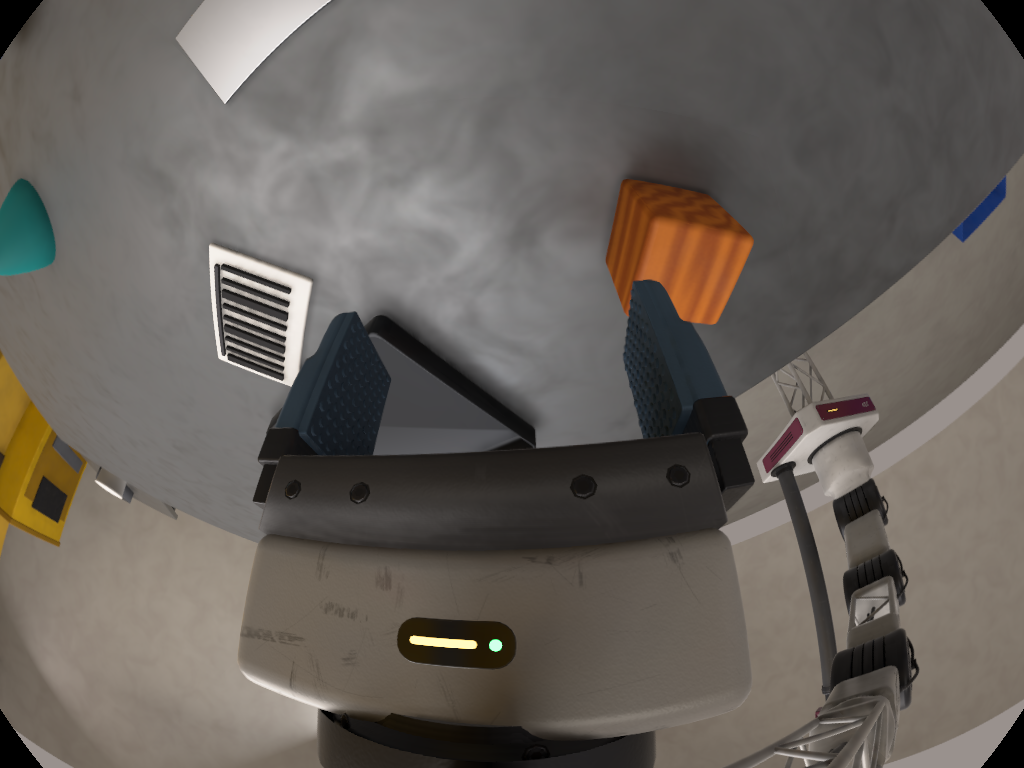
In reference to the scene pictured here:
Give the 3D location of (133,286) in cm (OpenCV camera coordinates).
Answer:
(-36.6, -9.4, 20.7)

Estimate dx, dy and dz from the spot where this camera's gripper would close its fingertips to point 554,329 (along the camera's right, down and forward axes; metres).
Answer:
(0.038, -0.023, 0.141)

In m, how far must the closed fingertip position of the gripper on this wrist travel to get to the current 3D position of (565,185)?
0.116

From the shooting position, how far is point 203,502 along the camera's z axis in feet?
2.269

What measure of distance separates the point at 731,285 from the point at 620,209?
0.074m

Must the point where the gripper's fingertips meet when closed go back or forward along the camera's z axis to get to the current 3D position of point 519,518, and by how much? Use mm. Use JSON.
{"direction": "back", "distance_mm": 70}

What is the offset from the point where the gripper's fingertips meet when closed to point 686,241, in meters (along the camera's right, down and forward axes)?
(0.087, -0.048, 0.018)

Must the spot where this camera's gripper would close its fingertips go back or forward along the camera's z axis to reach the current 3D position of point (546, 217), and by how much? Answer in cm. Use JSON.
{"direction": "forward", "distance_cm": 7.2}

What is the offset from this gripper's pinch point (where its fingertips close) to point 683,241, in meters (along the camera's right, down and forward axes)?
(0.085, -0.048, 0.018)

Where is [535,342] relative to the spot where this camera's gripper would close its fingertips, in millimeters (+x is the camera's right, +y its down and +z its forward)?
(24, -14, 151)

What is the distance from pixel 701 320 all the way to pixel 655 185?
81 millimetres

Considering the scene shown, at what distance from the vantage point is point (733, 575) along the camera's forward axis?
4.7cm

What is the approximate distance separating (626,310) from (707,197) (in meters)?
0.090

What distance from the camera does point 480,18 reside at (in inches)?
4.40

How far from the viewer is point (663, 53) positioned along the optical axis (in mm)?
120

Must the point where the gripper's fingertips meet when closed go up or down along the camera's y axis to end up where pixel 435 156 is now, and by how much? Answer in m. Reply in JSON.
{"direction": "up", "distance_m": 0.107}

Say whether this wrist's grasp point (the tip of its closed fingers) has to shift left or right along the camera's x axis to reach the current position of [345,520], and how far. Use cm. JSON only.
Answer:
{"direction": "left", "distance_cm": 2.6}

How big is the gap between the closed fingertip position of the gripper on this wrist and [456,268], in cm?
11.9

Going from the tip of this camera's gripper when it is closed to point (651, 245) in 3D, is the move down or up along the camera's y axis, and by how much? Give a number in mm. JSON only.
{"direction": "up", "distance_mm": 46}

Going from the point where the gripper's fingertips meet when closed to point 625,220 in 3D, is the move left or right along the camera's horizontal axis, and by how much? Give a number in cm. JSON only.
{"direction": "right", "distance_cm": 6.7}
